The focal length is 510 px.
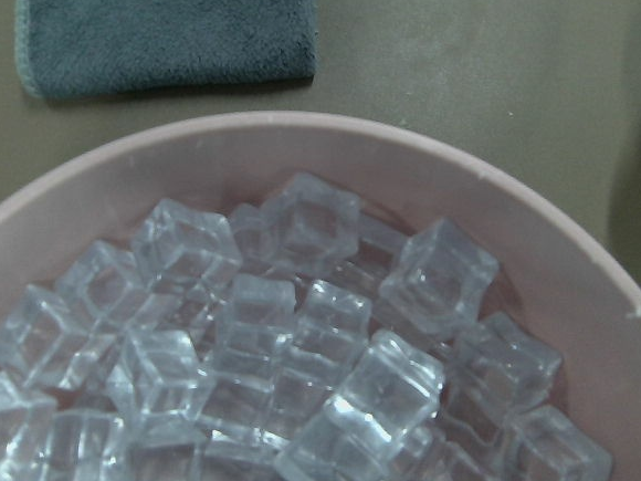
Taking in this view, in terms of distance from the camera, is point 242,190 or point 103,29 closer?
point 242,190

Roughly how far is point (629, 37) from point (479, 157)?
9.1cm

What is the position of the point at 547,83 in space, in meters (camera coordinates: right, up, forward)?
(0.101, 0.070, 0.227)

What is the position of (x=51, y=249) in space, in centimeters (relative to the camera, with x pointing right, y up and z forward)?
(-7.2, -0.2, 13.5)

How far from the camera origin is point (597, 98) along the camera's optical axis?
0.227 metres

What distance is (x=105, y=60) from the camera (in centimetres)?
20.9

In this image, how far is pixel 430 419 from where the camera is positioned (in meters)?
0.166

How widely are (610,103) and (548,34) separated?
41mm

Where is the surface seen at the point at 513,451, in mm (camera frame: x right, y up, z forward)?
(57, -62, 153)

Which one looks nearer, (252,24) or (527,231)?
(527,231)

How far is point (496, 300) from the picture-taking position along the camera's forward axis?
0.511 feet

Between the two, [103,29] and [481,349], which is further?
[103,29]

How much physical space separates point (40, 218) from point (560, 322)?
137mm

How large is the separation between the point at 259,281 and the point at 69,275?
0.054 metres

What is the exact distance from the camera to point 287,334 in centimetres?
15.9

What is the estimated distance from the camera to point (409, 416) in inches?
6.17

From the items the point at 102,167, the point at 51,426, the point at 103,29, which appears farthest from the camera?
the point at 103,29

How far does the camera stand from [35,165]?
8.49 inches

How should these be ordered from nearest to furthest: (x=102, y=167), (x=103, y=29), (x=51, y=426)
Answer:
(x=102, y=167) < (x=51, y=426) < (x=103, y=29)

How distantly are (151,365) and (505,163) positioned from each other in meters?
0.164

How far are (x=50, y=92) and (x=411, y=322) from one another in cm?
17.4

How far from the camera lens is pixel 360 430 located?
15.6 centimetres

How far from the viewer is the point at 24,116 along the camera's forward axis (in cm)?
21.8
